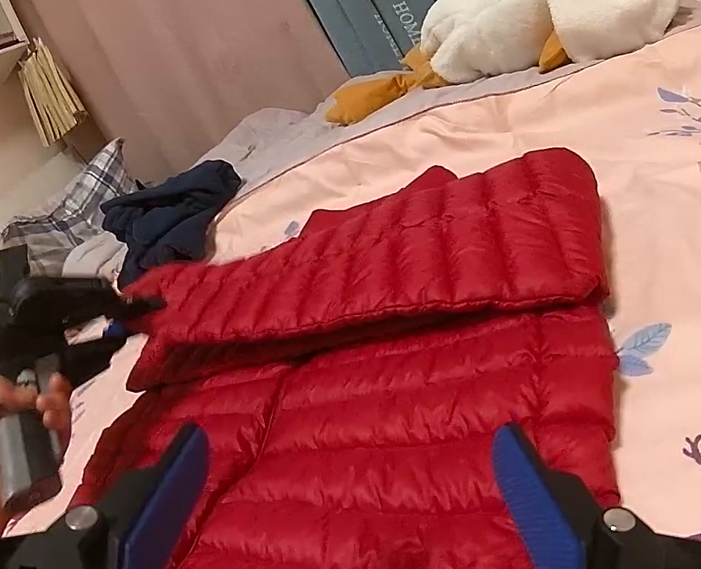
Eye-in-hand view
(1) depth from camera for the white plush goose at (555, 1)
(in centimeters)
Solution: about 50.8 cm
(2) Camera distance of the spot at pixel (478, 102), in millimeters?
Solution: about 574 mm
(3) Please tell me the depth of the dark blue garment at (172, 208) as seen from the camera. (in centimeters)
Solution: about 80.0 cm
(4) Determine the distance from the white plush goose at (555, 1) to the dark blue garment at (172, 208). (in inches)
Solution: about 29.0 in
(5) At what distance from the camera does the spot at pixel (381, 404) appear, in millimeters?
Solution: about 234 mm
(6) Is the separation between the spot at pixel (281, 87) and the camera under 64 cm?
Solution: no
